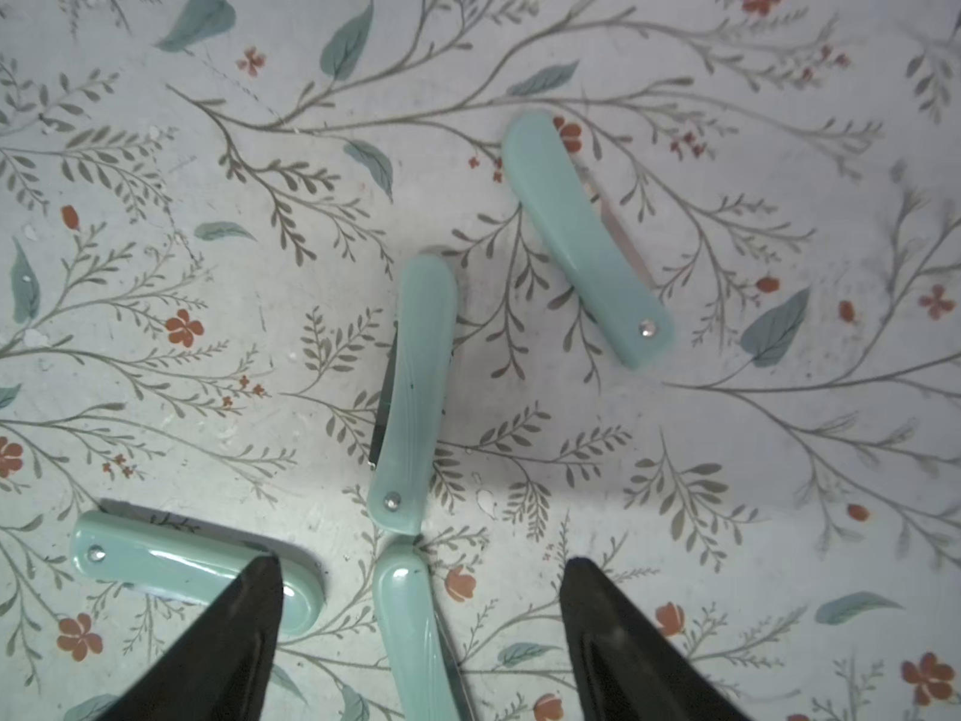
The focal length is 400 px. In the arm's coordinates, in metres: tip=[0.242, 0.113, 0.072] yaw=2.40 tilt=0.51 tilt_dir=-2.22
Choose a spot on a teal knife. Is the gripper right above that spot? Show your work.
Teal knife: at (415, 625)
Spot straight below the gripper: (430, 499)
Error right in the image ≈ -0.005 m
Error up in the image ≈ -0.044 m
Image right, in the arm's axes = (cos(yaw), sin(yaw)) = (cos(2.40), sin(2.40)) = (-0.737, 0.675)
Image up, in the arm's axes = (-sin(yaw), cos(yaw)) = (-0.675, -0.737)
Move = error right × image right + error up × image up = -0.005 × (-0.737, 0.675) + (-0.044) × (-0.675, -0.737) = (0.033, 0.029) m
Goal = tip + move = (0.242, 0.113) + (0.033, 0.029) = (0.275, 0.142) m
Distance to move = √(0.033² + 0.029²) = 0.044 m
Lined up (within 0.02 m)? 0.044 ≥ 0.02, so no
